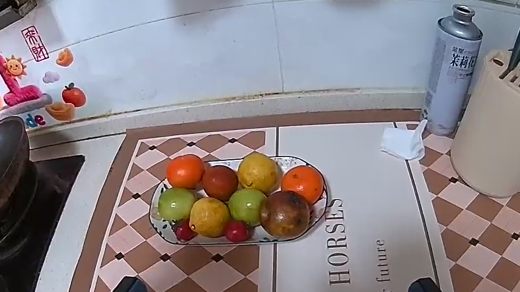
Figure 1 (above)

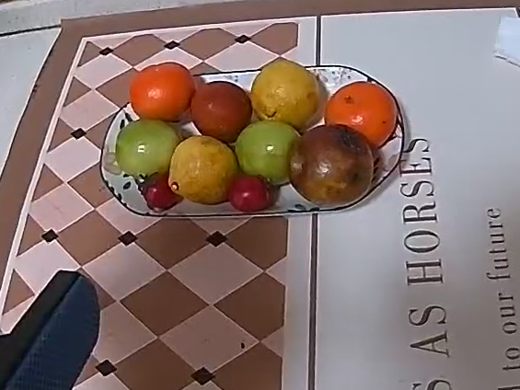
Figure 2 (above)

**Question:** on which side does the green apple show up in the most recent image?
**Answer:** Left

